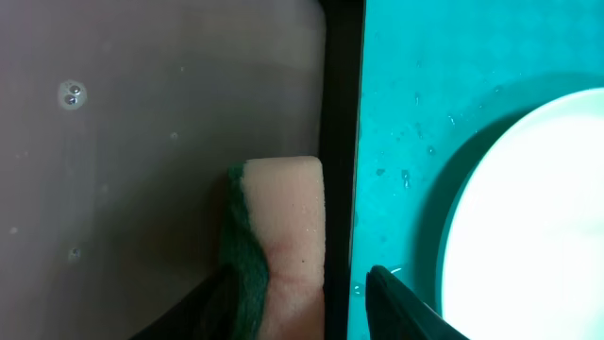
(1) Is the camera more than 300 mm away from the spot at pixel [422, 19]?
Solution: No.
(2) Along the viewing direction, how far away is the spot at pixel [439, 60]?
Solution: ~155 mm.
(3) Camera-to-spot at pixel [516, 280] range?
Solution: ~147 mm.
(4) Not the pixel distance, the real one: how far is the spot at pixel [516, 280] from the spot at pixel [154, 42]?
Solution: ~206 mm.
